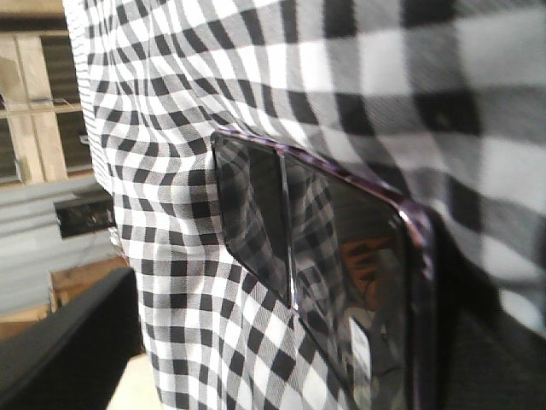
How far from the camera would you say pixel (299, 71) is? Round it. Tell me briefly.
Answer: 4 in, roughly.
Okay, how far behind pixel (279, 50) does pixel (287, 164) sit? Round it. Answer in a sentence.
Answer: Pixel (287, 164) is 2 in farther back.
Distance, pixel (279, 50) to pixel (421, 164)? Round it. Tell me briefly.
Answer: About 2 in apart.
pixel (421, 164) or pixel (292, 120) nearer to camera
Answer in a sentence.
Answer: Pixel (421, 164) is in front.
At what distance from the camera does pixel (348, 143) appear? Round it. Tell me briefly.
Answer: Looks like 4 in.
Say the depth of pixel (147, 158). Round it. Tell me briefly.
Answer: About 11 in from the camera.
